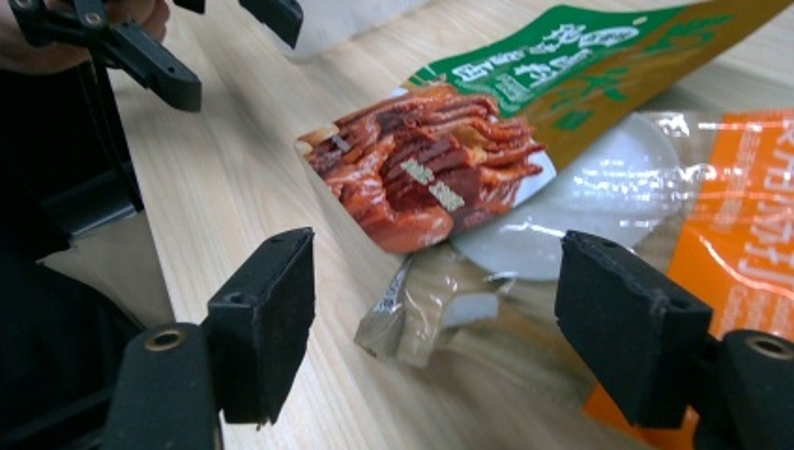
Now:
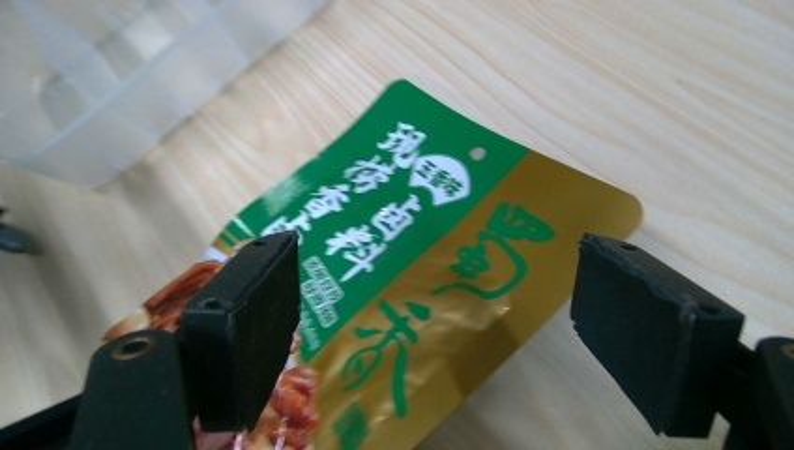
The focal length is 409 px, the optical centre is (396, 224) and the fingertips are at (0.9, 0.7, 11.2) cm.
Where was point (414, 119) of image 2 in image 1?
[576, 20]
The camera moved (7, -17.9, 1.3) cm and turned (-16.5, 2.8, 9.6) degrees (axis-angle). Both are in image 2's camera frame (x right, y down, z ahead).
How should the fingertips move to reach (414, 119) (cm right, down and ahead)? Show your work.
Same point in image 1: (576, 20)
Lens distortion: small
Without the rotation = (576, 20) rotated by (16.5, -2.8, -9.6) degrees = (536, -185)
Disparity in y = -185 − 119 = -304 px
Pixels from centre = -185 − 224 = -409 px
Depth = (focal length × move down − pixels from centre × move ahead) / disparity = (409 × (-17.9) − (-409) × 1.3) / (-304) = (-7321.1 − (-531.7)) / (-304) = -6789.4 / (-304) = 22.3 cm
Right of the camera = (x − centre x) × depth / focal length = (414 − 396) × 22.3 / 409 = 1.0 cm
Down from the camera = (y − centre y) × depth / focal length = (119 − 224) × 22.3 / 409 = -5.7 cm
From the fingertips = (right, down, depth) − fingertips = (1.0, -5.7, 22.3) − (0.9, 0.7, 11.2) = (0.1, -6.4, 11.1) cm
Between the fingers? no
